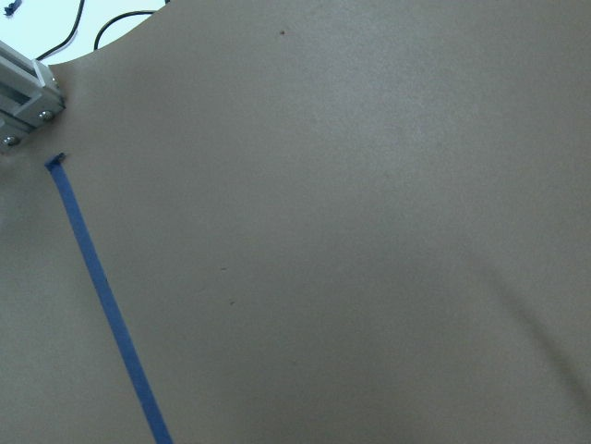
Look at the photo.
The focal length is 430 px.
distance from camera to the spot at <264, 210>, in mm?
263 mm
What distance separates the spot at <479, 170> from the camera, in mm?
237 mm
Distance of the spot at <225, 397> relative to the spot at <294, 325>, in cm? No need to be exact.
6 cm
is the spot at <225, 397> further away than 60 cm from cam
no
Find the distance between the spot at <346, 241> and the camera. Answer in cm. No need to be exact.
25 cm
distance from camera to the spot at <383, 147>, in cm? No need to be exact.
25 cm
